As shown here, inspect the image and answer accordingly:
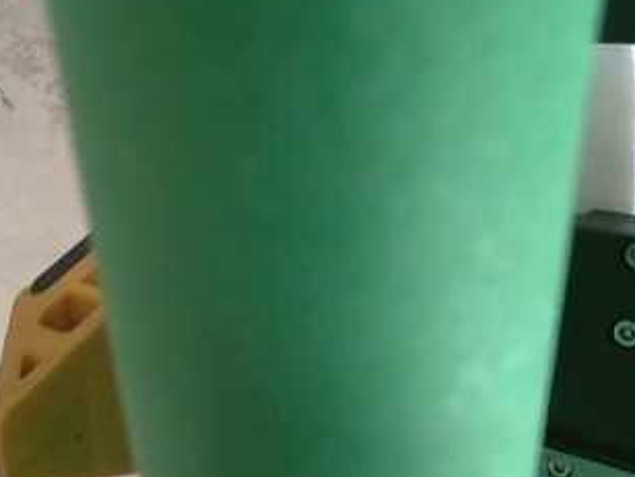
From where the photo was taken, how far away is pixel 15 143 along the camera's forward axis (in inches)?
14.57

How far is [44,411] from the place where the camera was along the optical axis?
0.14m

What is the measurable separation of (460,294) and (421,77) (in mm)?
10

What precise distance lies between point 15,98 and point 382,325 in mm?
371

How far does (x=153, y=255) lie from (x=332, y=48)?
0.01 m

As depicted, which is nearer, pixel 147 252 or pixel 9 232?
pixel 147 252

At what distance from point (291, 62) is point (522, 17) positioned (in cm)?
1.1

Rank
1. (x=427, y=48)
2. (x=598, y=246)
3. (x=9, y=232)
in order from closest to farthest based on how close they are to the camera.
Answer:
(x=427, y=48)
(x=598, y=246)
(x=9, y=232)

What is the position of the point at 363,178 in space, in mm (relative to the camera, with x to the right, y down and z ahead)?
(2, -3, 36)

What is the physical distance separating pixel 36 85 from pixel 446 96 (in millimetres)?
386

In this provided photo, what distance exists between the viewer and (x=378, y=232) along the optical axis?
1.45 inches

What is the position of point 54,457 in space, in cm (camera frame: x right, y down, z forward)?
(-4.8, 4.0, 14.4)

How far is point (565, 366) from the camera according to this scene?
155 millimetres

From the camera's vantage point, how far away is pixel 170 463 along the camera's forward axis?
4.2cm

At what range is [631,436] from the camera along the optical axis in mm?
152

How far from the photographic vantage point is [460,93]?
0.119ft

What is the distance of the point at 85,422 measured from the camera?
14.8cm

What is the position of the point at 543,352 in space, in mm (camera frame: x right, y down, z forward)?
(12, 6, 43)

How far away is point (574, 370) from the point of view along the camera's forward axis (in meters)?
0.15

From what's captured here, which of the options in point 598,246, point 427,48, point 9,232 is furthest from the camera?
point 9,232

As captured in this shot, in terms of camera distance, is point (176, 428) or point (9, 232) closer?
point (176, 428)
